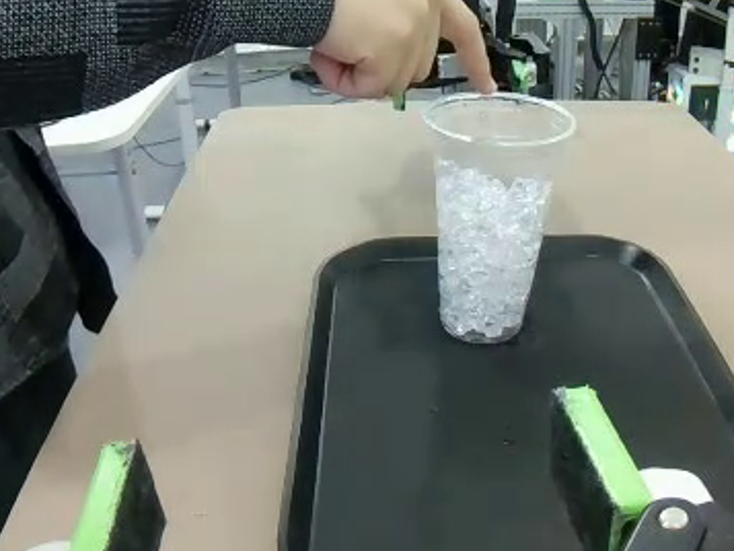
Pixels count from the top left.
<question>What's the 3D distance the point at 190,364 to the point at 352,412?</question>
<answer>The distance is about 11.6 cm.</answer>
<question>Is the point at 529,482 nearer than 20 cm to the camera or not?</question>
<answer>Nope.</answer>
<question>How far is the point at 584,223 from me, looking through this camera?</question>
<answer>It's about 62.4 cm away.</answer>
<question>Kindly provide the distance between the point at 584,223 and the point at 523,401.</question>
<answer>It's about 24.2 cm.</answer>
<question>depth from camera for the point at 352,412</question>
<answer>43.6 cm.</answer>
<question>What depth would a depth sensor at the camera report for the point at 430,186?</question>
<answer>The point at 430,186 sits about 69.3 cm away.</answer>
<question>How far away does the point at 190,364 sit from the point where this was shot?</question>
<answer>About 47.6 cm.</answer>
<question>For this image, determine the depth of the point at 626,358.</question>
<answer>Roughly 46.6 cm.</answer>
